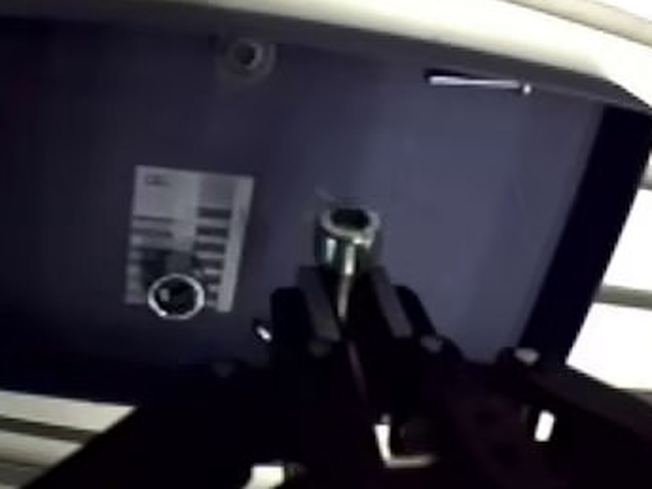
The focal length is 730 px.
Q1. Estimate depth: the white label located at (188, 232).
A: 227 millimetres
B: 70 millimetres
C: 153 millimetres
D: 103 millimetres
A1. A

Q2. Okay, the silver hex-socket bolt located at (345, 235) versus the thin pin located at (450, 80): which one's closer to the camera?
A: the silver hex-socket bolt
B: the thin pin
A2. A

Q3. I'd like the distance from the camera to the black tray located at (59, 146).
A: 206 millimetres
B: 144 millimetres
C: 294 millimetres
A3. A

